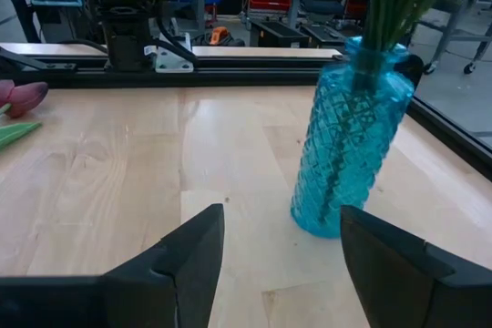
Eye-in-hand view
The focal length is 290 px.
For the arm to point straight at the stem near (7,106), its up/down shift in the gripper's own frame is 0.8 cm up.
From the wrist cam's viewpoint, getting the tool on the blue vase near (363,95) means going up.
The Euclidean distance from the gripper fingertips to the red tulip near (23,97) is 32.4 cm.
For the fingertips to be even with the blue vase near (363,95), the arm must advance 5.8 cm.
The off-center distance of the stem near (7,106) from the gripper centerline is 26.1 cm to the left.
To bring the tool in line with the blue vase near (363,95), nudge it right.
